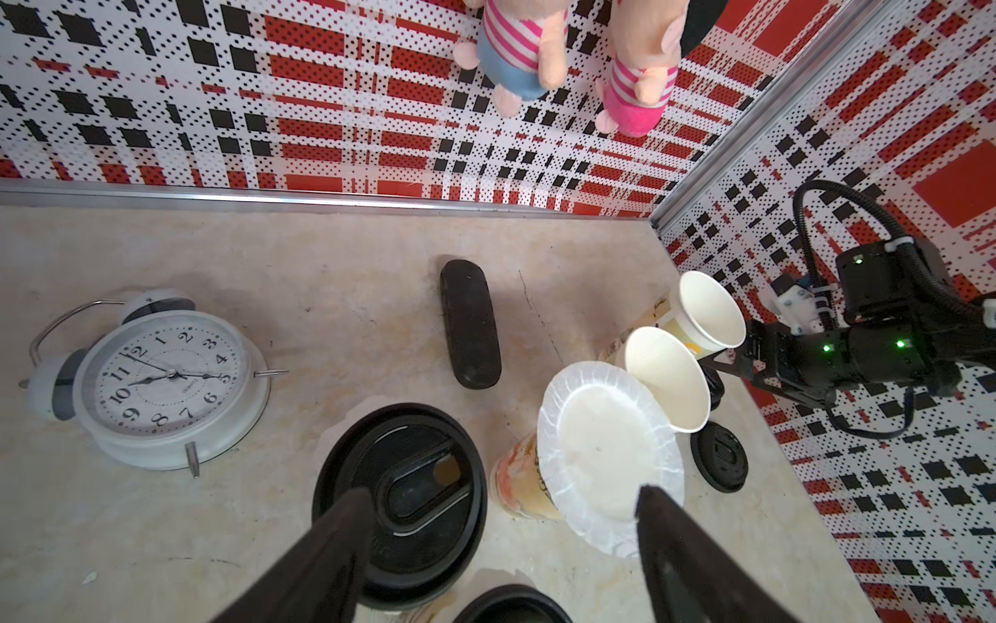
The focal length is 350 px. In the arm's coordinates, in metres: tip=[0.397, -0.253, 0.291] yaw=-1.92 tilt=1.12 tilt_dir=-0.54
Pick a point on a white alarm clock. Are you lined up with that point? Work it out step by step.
White alarm clock: at (162, 377)
Spot straight below the gripper: (429, 534)
Offset right in the image ~ -0.192 m
Offset up in the image ~ 0.100 m
Image right, in the arm's axes = (cos(yaw), sin(yaw)) = (cos(-1.92), sin(-1.92)) = (-0.342, -0.940)
Image up, in the arm's axes = (-sin(yaw), cos(yaw)) = (0.940, -0.342)
Move = offset right * image right + offset up * image up = -0.192 * (-0.342, -0.940) + 0.100 * (0.940, -0.342) = (0.160, 0.146) m
Target = tip + move = (0.397, -0.253) + (0.160, 0.146) = (0.557, -0.107) m
Distance to move = sqrt(0.160**2 + 0.146**2) = 0.217 m
Lined up (within 0.02 m)? 0.217 >= 0.02, so no
